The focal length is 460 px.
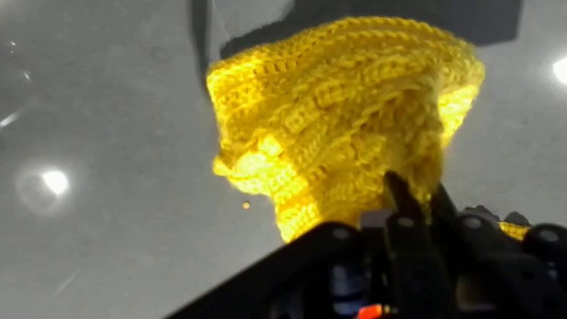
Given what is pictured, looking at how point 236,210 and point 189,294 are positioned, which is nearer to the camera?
point 236,210

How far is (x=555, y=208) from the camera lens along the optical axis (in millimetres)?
336

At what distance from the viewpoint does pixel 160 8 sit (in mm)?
337

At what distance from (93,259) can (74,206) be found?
0.052m

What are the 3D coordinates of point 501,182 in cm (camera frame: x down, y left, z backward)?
(1.7, -16.5, -33.7)

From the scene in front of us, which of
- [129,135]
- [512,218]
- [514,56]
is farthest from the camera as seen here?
[129,135]

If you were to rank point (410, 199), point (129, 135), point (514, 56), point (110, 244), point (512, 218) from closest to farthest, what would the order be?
point (410, 199)
point (514, 56)
point (512, 218)
point (129, 135)
point (110, 244)

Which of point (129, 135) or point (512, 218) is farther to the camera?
point (129, 135)

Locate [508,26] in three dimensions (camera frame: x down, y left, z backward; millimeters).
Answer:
(-90, -152, -299)

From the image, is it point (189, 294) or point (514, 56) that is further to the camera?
point (189, 294)

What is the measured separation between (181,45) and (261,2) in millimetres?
67

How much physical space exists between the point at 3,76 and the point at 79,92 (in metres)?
0.060

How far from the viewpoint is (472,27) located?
303mm

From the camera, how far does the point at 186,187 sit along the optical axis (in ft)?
1.262

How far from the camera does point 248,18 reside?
0.329 metres

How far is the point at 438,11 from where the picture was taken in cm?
30.4

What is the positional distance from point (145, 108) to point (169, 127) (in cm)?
2.2

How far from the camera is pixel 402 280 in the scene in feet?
0.305

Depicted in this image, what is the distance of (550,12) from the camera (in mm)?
291

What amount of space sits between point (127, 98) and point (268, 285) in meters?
0.299

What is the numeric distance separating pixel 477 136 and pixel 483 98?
0.029 meters

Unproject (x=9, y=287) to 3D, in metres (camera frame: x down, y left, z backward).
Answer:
(0.117, 0.248, -0.452)

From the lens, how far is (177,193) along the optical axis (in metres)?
0.388
